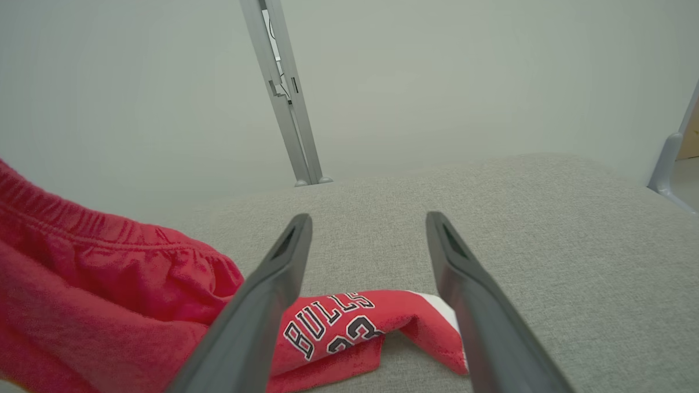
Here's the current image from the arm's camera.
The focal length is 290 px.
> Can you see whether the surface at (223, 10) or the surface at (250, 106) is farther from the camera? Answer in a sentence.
Out of the surface at (223, 10) and the surface at (250, 106), the one further from the camera is the surface at (250, 106).
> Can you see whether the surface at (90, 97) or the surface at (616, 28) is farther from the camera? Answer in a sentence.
Out of the surface at (90, 97) and the surface at (616, 28), the one further from the camera is the surface at (90, 97).
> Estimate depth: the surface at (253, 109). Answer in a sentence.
In camera coordinates, the surface at (253, 109) has a depth of 0.696 m.
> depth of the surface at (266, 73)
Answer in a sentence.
Looking through the camera, the surface at (266, 73) is about 0.655 m away.
